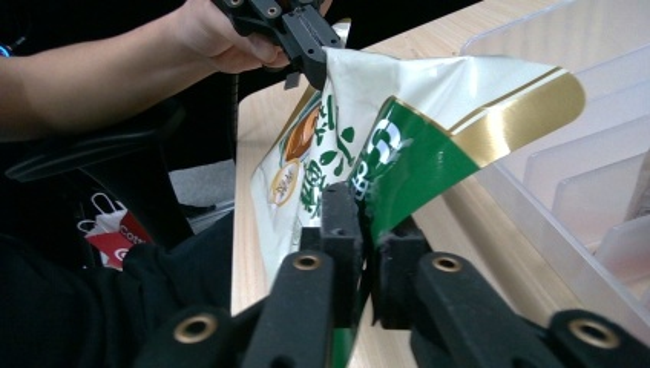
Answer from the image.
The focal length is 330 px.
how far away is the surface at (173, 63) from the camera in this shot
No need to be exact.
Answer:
around 30 centimetres
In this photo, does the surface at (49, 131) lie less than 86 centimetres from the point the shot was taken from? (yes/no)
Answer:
yes
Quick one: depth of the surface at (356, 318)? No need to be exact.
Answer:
around 8 centimetres
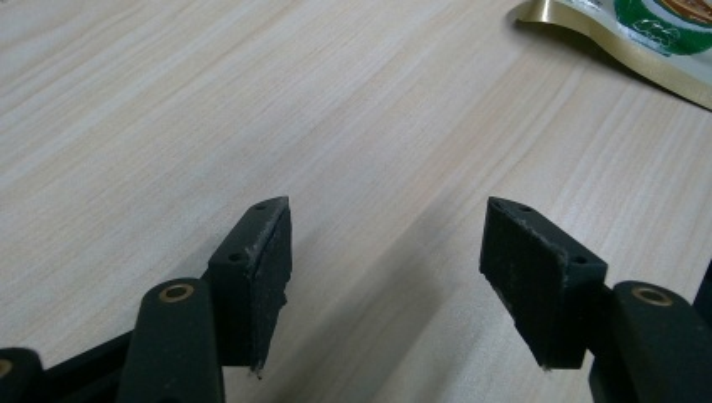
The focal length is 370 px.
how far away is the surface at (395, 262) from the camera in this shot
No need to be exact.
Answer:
around 12 centimetres
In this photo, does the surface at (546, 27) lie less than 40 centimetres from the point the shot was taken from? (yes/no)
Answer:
yes
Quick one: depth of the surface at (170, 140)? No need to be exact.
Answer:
around 13 centimetres
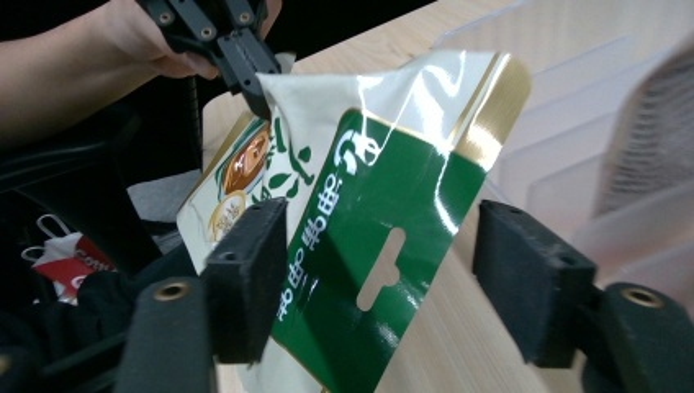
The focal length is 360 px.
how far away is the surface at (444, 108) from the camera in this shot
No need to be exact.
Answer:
around 11 centimetres
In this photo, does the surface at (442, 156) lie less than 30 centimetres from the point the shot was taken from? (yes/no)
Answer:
yes
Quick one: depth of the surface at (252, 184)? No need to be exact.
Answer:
around 18 centimetres
